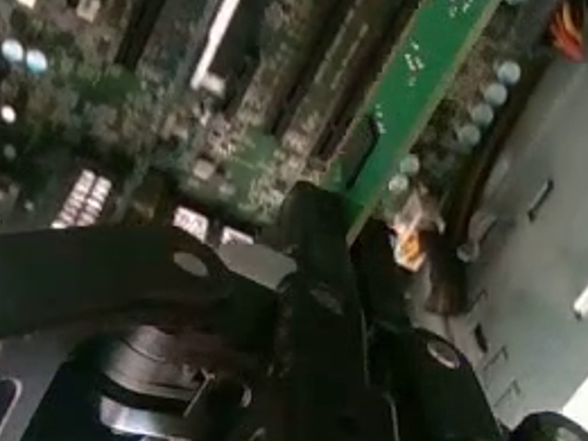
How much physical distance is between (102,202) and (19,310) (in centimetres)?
24.8

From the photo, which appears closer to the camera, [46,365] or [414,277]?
[46,365]

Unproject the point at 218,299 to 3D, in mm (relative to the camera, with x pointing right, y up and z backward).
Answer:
(-10, -10, -116)

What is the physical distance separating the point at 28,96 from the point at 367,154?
21.7 centimetres

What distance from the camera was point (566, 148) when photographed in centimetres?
30.1

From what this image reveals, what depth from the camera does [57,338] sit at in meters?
0.095

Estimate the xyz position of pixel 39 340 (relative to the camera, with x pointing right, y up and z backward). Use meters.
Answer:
(-0.027, -0.013, -0.092)

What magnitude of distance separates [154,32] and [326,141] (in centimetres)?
7.6

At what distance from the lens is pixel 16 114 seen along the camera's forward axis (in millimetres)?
351

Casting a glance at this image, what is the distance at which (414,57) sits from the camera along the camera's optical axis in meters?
0.173

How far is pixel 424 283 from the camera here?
1.184ft

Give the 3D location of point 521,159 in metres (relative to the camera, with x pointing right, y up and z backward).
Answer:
(0.082, 0.022, -0.329)

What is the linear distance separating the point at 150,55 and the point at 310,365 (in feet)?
0.842

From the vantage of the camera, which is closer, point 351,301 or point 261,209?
point 351,301

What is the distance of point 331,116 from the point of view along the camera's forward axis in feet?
1.119

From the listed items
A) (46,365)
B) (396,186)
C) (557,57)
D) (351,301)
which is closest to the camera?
(46,365)

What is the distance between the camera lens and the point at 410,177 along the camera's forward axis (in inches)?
14.19

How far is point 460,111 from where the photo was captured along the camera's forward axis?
13.71 inches

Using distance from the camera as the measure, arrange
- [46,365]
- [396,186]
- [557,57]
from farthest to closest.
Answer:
1. [396,186]
2. [557,57]
3. [46,365]

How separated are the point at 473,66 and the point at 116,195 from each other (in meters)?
0.143

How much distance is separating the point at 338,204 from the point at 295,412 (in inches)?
3.00

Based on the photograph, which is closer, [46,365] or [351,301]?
[46,365]

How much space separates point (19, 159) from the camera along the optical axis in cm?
35.6
